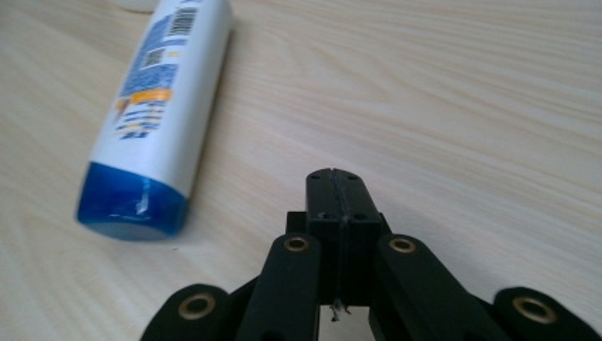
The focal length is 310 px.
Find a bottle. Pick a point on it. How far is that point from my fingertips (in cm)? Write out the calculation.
Where the fingertips would meet: pixel (324, 188), depth ≈ 11.2 cm
Bottle: pixel (159, 112), depth ≈ 15.4 cm
Ahead = object depth − fingertip depth = 15.4 − 11.2 = 4.2 cm
Right of the fingertips ≈ -7.9 cm
Down from the fingertips ≈ -3.5 cm
Total distance = √(ahead² + right² + down²) = √(4.2² + (-7.9)² + (-3.5)²) = 9.6 cm
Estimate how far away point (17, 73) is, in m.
0.254
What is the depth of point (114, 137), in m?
0.151
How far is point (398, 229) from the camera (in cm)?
14.1
